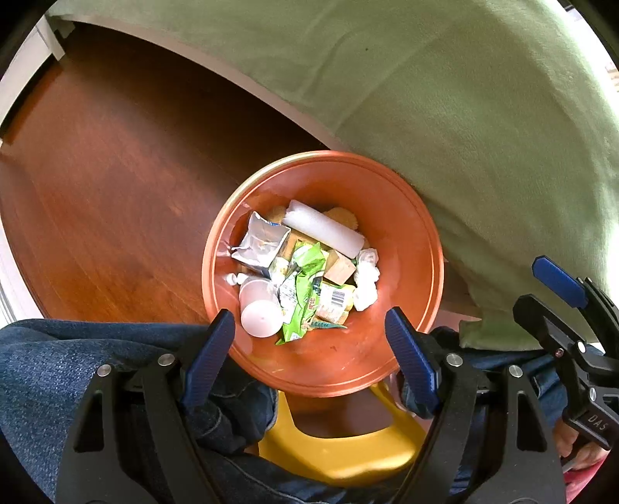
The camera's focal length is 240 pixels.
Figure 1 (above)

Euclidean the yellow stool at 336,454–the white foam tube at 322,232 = 0.322 meters.
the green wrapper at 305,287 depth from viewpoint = 0.275 meters.
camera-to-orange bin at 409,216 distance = 0.243 meters.
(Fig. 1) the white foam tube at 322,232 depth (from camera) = 0.313 meters.
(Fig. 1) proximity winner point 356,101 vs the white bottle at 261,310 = Point 356,101.
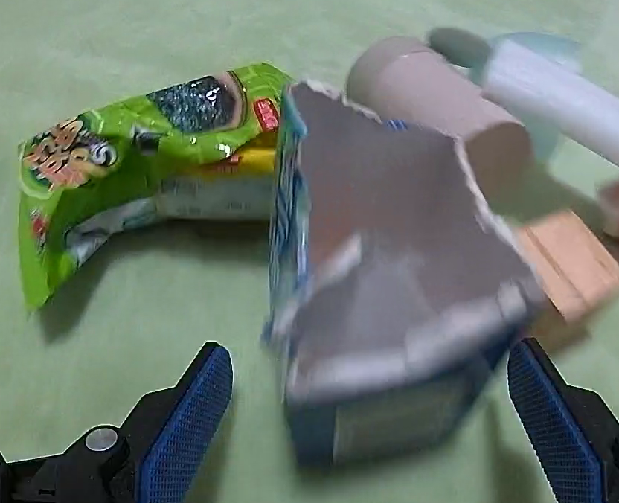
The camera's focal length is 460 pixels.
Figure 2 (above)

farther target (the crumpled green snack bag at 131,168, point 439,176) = The crumpled green snack bag at 131,168.
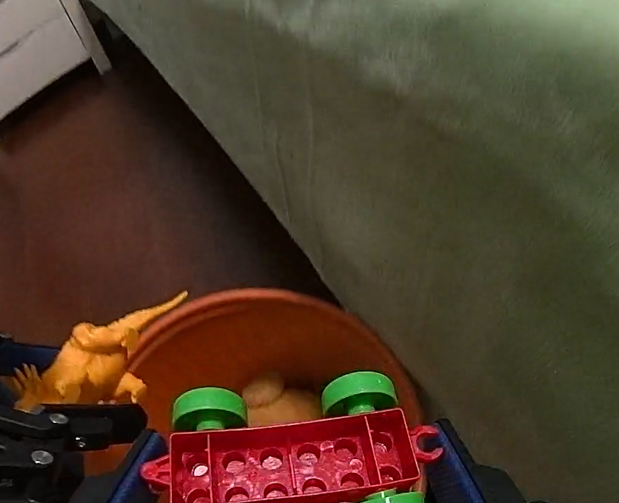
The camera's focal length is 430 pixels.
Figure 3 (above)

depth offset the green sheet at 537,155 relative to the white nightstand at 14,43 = -0.924 meters.
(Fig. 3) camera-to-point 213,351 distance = 0.353 meters.
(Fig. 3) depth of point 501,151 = 0.106 meters.
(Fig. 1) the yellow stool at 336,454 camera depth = 0.249 meters.
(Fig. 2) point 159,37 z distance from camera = 0.254 meters.
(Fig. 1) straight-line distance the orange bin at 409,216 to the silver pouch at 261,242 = 0.163 meters.
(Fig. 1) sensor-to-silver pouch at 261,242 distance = 0.250 meters.
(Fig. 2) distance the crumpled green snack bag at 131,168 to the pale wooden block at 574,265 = 0.143 meters.
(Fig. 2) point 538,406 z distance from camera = 0.089 meters.
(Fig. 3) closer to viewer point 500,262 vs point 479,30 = Point 479,30.
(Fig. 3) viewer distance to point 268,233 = 0.705 meters.
